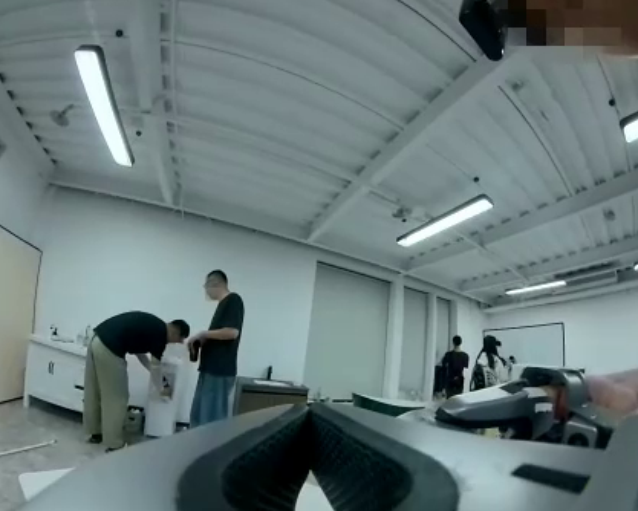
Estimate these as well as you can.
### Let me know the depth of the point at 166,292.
around 2.69 m

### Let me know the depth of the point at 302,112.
around 1.86 m

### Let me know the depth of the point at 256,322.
around 3.09 m

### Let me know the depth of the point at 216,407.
around 1.51 m

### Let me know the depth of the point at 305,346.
around 3.28 m

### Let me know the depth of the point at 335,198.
around 2.93 m

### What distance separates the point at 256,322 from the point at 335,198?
around 2.00 m

